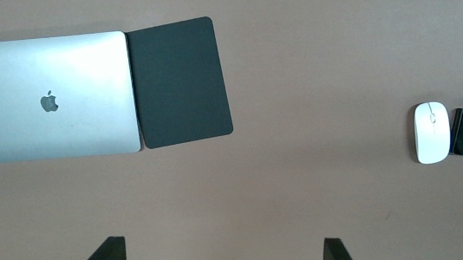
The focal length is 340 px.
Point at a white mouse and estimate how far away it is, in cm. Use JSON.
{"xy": [432, 131], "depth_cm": 58.6}
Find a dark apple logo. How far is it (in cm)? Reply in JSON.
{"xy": [48, 105], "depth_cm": 58.6}
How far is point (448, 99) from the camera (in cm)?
59.9
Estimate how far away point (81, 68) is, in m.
0.573
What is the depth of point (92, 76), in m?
0.576
